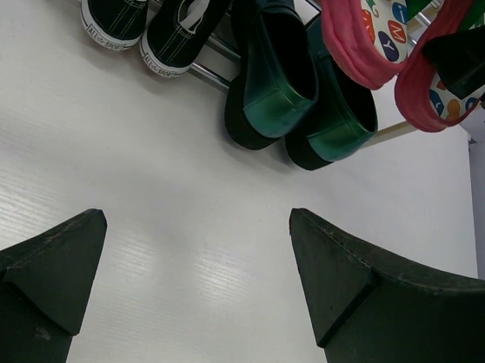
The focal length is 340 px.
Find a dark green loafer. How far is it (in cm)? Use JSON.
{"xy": [274, 91], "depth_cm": 35.4}
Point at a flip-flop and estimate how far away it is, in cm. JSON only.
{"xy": [428, 106], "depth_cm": 30.6}
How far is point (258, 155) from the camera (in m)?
0.478
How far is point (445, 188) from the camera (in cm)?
73.7
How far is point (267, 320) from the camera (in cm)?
42.4
